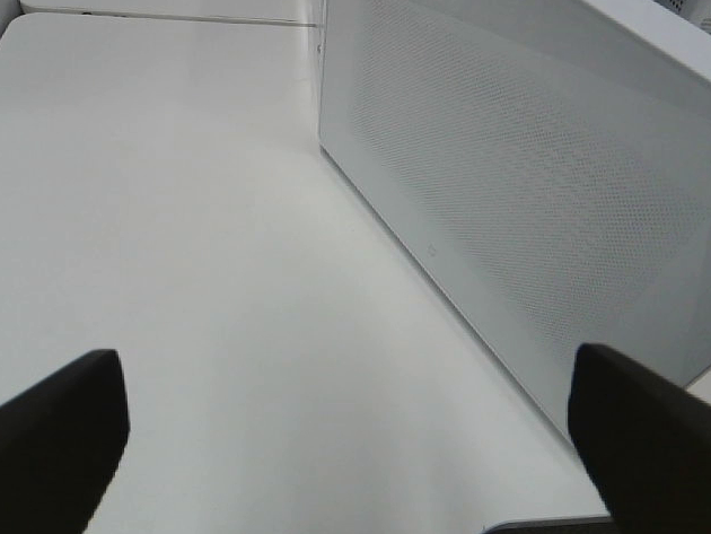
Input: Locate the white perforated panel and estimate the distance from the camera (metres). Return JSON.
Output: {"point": [525, 189], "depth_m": 0.31}
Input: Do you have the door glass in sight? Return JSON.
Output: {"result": false}
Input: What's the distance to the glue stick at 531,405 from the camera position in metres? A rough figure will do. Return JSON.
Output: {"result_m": null}
